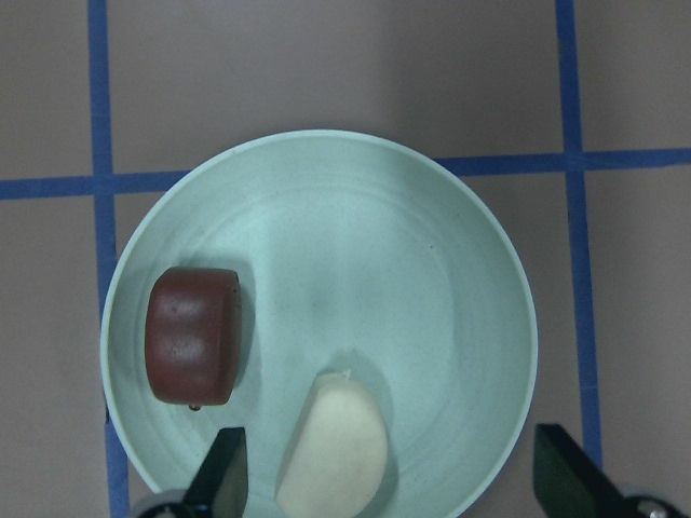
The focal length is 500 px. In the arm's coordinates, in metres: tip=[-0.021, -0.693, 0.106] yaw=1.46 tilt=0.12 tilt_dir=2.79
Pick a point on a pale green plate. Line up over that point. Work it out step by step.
Pale green plate: pixel (378, 270)
Spot straight below the gripper: (370, 387)
Gap right in the image ≈ 0.006 m
Gap up in the image ≈ 0.054 m
Image right, in the arm's axes = (cos(yaw), sin(yaw)) = (cos(1.46), sin(1.46)) = (0.111, 0.994)
Image up, in the arm's axes = (-sin(yaw), cos(yaw)) = (-0.994, 0.111)
Move = gap right × image right + gap up × image up = 0.006 × (0.111, 0.994) + 0.054 × (-0.994, 0.111) = (-0.053, 0.012) m
New position = tip + move = (-0.021, -0.693) + (-0.053, 0.012) = (-0.074, -0.681) m
Distance to move = √((-0.053)² + 0.012²) = 0.054 m
Lined up before moving (within 0.02 m)? 0.054 ≥ 0.02, so no
